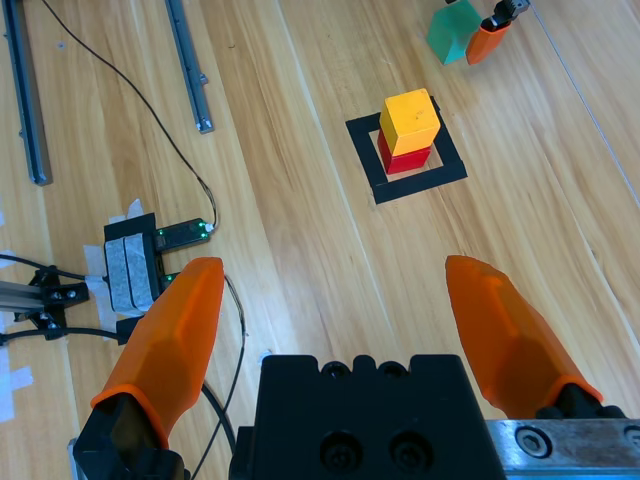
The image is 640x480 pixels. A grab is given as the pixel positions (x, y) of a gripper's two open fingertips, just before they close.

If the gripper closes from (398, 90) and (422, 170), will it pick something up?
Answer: Yes

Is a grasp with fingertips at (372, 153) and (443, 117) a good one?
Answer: Yes

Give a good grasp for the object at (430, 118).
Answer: [[369, 141], [442, 120]]

